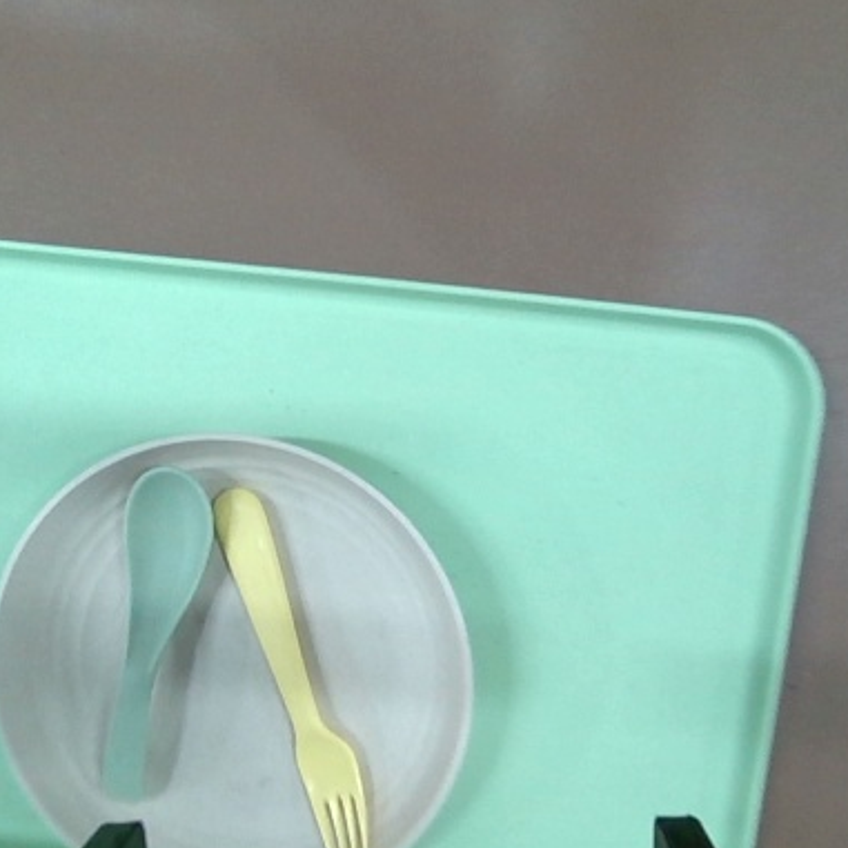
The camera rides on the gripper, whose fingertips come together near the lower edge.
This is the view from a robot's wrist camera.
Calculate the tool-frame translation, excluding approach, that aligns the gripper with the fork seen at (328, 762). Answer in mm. To line the gripper up with the fork seen at (328, 762) in its own frame, it should move 42 mm to the left and 63 mm down.
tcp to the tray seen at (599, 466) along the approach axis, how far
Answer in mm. Still 189 mm.
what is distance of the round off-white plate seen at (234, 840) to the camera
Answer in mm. Close to 369 mm.
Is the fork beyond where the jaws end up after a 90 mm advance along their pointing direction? yes
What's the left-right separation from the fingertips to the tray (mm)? Maybe 69 mm to the right.
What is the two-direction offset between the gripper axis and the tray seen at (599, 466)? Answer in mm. To center the tray seen at (599, 466) on the tool axis, the gripper moves 69 mm to the right and 60 mm up.
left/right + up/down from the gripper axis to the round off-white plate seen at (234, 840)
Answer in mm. Move the gripper 84 mm to the left and 101 mm down.
